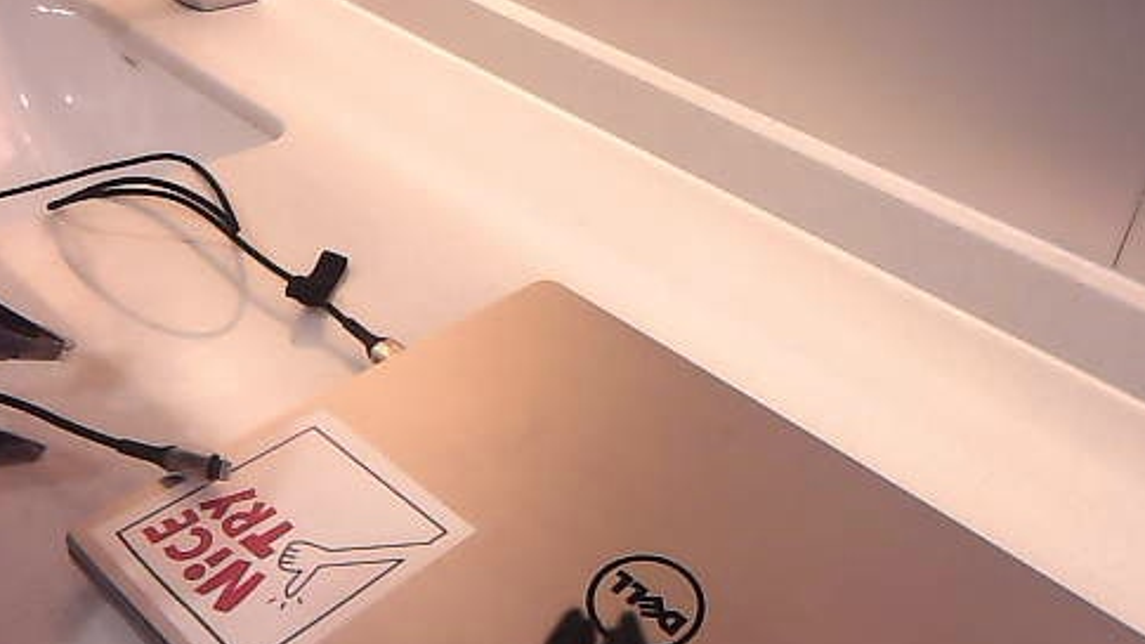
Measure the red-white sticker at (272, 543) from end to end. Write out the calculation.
True size: about 8.8 cm
Endpoints: (168, 616), (389, 462)
Size in the image = sqrt((389 - 168)^2 + (616 - 462)^2) = 269 px
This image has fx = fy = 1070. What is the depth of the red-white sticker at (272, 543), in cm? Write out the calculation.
Distance = focal length * true size / size in the image = 1070 * 8.8 / 269 = 35.0 cm
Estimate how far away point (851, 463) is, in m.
0.436
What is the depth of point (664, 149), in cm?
67.1
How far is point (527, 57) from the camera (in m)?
0.720
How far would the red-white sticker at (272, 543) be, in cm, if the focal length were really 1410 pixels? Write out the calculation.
Distance = focal length * true size / size in the image = 1410 * 8.8 / 269 = 46.1 cm
